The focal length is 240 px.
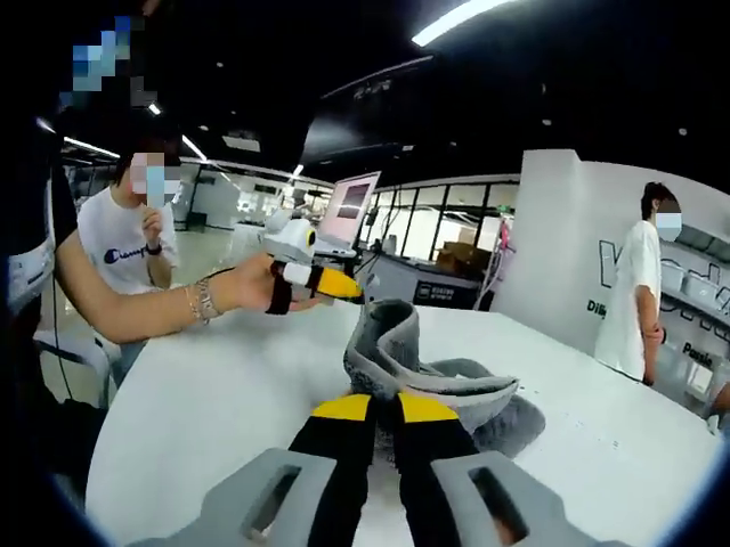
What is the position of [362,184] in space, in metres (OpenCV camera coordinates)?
(-0.052, -0.311, 0.698)

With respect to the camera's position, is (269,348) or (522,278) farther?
(522,278)

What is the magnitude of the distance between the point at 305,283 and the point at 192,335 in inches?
8.27

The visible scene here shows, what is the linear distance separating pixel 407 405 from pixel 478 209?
416.0cm

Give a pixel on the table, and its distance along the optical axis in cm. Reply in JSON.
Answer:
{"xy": [227, 386], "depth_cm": 21.3}

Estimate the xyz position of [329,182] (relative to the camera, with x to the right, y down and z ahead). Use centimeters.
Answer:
(-135.1, -275.7, 602.7)

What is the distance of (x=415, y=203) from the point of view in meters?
5.12

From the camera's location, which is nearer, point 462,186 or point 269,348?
point 269,348

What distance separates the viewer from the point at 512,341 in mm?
652

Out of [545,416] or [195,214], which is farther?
[195,214]

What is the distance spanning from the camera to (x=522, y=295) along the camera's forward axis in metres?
2.27

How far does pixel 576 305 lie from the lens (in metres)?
1.82

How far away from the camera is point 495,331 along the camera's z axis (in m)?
0.72

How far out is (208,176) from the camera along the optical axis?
461.0cm

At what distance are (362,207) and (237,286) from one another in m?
0.46

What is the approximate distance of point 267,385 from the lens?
240mm

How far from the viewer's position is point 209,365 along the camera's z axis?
9.22 inches

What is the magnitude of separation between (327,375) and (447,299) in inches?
90.83

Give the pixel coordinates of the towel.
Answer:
(381, 337)

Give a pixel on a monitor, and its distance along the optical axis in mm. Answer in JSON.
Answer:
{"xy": [350, 211], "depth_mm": 713}

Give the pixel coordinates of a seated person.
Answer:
[126,239]
